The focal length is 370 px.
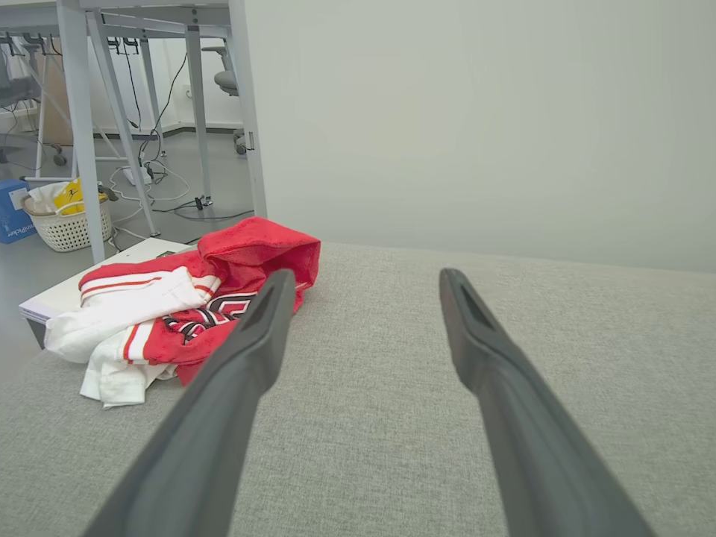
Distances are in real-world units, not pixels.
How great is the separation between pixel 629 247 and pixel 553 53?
37.0 centimetres

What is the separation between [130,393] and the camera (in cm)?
26.0

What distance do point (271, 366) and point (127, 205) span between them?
1.852 metres

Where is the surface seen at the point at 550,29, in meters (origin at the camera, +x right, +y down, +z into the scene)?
(0.284, -0.352, 0.516)

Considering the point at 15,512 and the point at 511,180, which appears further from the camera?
the point at 511,180

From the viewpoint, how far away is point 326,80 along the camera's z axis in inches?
24.16

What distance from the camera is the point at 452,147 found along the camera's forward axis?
2.064ft

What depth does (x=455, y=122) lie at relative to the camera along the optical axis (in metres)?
0.608

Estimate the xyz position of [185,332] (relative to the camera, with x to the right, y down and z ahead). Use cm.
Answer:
(-13.6, 5.0, 28.4)

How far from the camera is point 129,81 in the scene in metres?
2.387

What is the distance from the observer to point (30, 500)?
206mm

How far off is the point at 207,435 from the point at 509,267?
43.7 centimetres

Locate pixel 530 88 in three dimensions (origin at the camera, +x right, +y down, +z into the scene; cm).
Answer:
(27.1, -28.4, 56.0)

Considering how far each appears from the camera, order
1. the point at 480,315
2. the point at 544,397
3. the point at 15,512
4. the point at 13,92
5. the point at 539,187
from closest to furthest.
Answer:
the point at 544,397 → the point at 480,315 → the point at 15,512 → the point at 539,187 → the point at 13,92

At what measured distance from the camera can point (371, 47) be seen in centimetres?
57.4

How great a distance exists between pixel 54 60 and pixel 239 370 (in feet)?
9.035

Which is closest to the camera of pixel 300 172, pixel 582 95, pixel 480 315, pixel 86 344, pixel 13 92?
pixel 480 315

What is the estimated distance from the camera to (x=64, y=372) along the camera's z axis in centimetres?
29.5

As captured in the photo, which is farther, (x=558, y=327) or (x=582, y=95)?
(x=582, y=95)

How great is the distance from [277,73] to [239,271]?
483 mm

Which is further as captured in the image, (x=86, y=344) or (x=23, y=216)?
(x=23, y=216)

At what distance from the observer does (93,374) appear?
0.890ft

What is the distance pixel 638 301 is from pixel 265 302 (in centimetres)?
42.2
